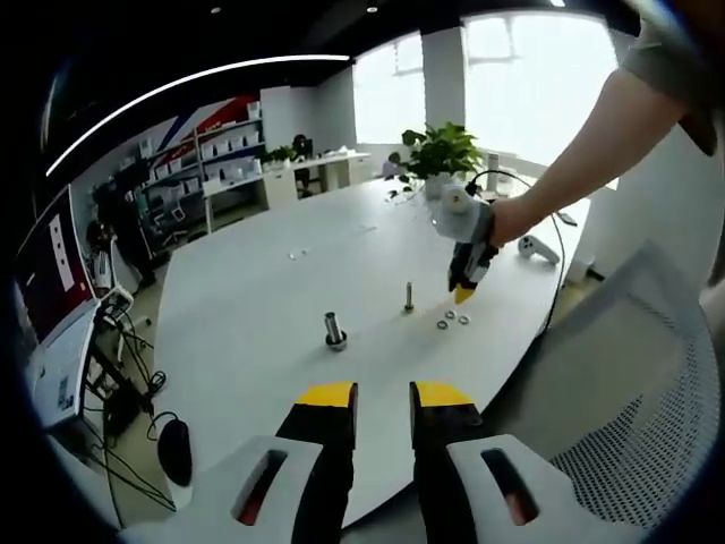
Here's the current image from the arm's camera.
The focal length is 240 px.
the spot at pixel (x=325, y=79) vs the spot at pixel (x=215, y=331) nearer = spot at pixel (x=215, y=331)
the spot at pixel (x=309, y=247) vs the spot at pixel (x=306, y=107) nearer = spot at pixel (x=309, y=247)
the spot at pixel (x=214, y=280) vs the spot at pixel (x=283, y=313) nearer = spot at pixel (x=283, y=313)
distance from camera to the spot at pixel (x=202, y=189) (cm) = 391.3
